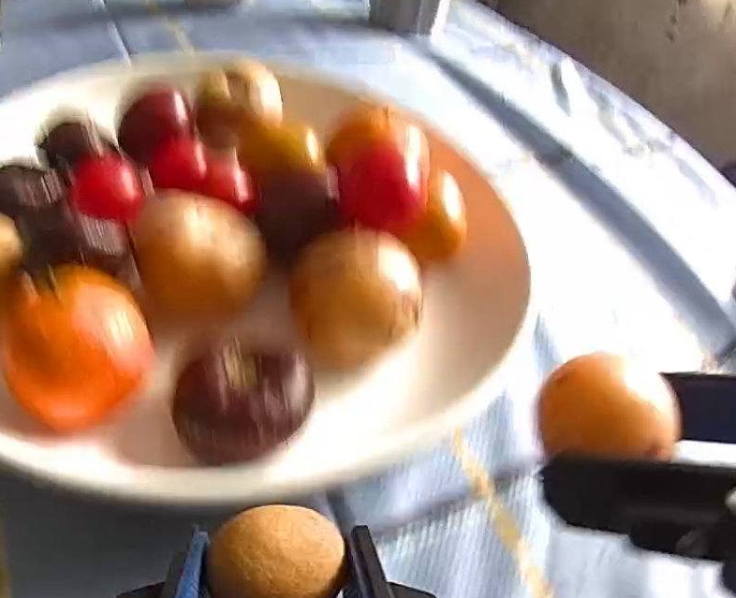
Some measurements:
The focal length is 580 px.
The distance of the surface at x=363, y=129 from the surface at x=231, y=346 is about 4.8in.
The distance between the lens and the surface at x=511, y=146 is 14.3in.
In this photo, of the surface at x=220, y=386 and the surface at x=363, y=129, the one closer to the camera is the surface at x=220, y=386.
